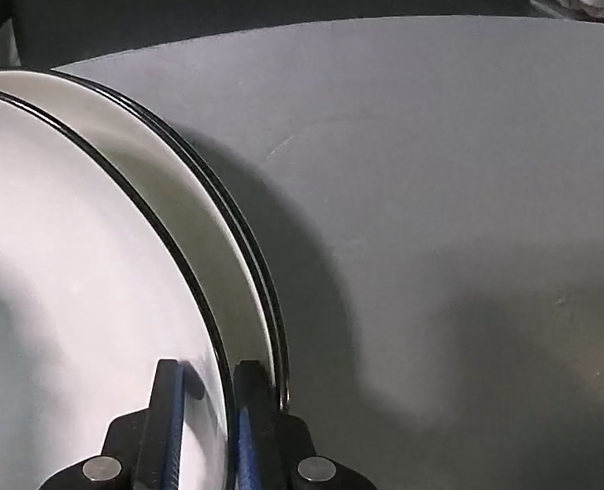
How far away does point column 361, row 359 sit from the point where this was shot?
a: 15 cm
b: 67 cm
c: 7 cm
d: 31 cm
a
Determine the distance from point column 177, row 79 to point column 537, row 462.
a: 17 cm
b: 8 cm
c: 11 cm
a
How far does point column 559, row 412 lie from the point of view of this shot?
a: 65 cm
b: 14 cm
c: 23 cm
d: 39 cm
b
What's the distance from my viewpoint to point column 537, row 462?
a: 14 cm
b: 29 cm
a
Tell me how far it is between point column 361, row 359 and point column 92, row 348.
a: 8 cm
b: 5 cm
a
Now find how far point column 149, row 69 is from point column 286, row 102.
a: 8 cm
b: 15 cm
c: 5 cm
c
